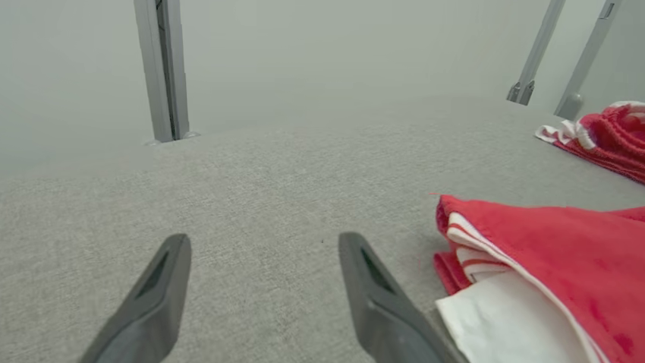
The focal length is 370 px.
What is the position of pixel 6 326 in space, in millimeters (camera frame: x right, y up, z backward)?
(-142, -65, -143)

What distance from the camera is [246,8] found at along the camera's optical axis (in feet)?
2.02

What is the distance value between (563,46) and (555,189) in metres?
0.90

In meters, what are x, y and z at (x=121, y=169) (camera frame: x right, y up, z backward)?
(-0.160, 0.010, -0.282)

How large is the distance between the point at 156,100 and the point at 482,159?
1.608ft

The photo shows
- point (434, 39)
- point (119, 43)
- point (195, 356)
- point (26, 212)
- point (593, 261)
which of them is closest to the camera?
point (195, 356)

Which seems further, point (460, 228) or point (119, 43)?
point (119, 43)

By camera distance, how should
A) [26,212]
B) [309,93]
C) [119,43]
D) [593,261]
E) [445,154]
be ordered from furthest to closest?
[309,93] → [119,43] → [445,154] → [26,212] → [593,261]

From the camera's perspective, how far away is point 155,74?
1.881ft

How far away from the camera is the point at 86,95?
51.9 centimetres

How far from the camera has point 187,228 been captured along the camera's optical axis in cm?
21.7

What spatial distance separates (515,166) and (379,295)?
0.988 ft

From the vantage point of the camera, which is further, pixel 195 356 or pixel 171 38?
pixel 171 38

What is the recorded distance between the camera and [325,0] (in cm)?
68.3

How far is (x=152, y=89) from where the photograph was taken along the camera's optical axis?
22.79 inches

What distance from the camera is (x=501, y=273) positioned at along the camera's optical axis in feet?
0.61

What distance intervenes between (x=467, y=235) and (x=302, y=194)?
0.364 feet

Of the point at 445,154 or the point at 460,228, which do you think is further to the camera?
the point at 445,154

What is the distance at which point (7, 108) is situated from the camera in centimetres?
46.5

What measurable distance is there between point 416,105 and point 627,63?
0.76m

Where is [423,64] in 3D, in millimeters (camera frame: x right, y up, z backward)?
(219, 256, -878)

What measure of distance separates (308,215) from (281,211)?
17 mm

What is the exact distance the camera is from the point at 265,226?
226mm
